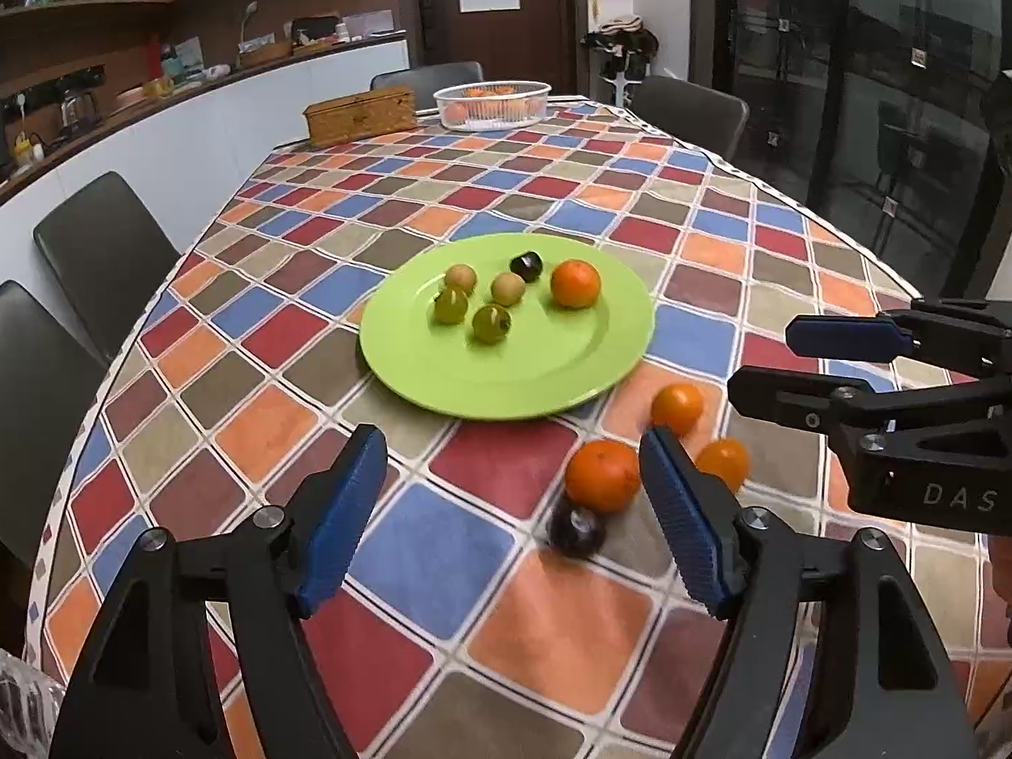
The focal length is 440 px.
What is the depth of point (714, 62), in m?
1.594
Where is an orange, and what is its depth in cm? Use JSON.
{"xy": [574, 283], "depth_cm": 32.7}
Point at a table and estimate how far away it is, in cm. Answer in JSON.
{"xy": [447, 581], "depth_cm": 18.5}
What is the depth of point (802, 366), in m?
0.282
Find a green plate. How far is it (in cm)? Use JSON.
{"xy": [553, 361], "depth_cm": 29.8}
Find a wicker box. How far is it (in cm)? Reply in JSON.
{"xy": [361, 114], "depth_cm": 86.2}
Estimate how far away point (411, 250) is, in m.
0.443
